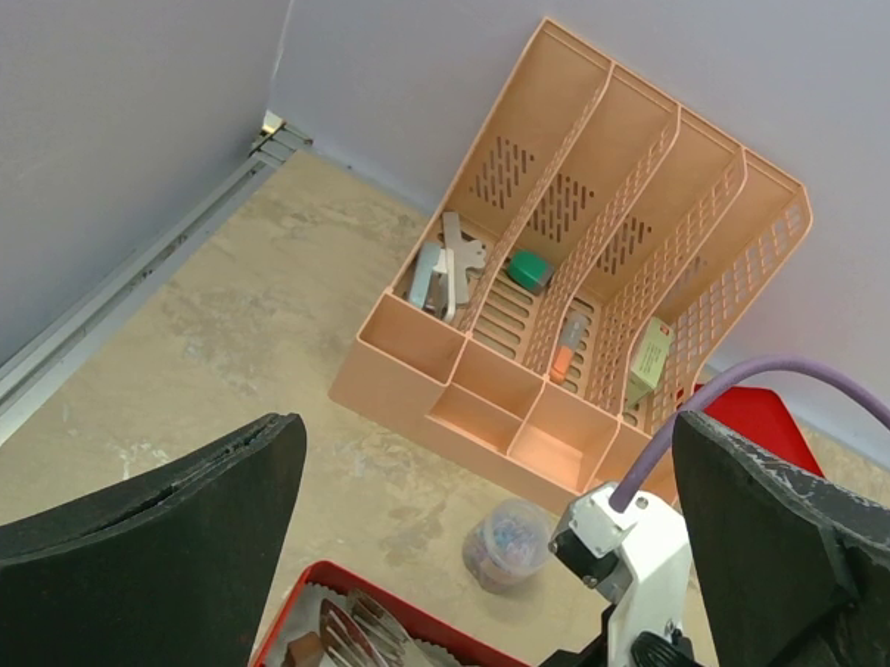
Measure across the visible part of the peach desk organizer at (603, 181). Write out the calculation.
Physical span ≈ 40.4 cm
Opposite edges: (471, 470), (685, 107)
Span in pixels = √((685 - 471)² + (470 - 107)²) = 421 px
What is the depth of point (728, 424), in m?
0.802
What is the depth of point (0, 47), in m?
0.347
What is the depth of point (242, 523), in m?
0.115
